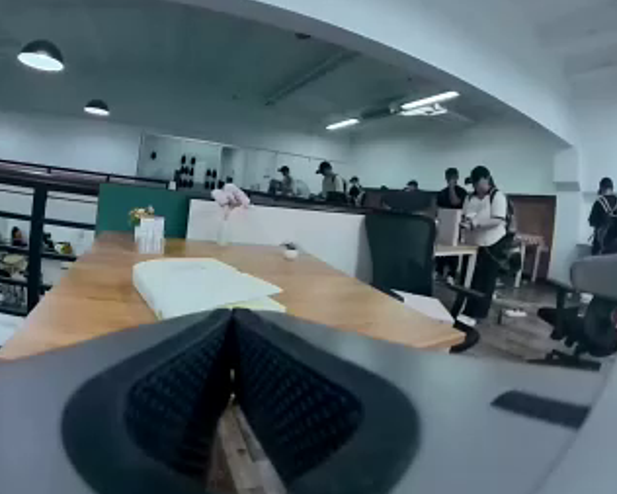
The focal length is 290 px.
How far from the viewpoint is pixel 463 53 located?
219.2 centimetres

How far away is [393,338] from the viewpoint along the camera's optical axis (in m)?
0.73

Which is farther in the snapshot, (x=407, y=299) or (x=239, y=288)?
(x=407, y=299)

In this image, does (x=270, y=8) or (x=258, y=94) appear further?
(x=258, y=94)

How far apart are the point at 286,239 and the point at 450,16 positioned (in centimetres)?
242.2

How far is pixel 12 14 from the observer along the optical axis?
6.309ft

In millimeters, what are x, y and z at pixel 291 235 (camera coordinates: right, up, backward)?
(-87, 61, -1611)

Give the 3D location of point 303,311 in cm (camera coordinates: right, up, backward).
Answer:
(-1.0, -17.1, -80.8)

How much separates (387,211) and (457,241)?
3.985ft

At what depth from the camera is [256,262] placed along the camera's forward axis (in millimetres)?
1187

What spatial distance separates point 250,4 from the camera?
1.30m

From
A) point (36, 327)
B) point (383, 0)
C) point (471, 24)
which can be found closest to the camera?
point (36, 327)

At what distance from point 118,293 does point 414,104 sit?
5462mm

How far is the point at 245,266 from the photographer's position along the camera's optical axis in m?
1.11

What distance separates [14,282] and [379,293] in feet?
5.60

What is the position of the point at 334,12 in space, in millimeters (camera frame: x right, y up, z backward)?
(251, 1449, -1517)

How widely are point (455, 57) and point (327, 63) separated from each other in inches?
113.51

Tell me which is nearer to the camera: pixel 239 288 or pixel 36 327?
pixel 36 327

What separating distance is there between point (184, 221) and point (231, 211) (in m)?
0.24

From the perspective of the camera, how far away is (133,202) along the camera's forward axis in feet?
3.98

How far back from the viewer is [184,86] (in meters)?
4.69

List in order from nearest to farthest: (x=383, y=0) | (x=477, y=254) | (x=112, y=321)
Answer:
(x=112, y=321)
(x=383, y=0)
(x=477, y=254)

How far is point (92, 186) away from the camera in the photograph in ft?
3.76
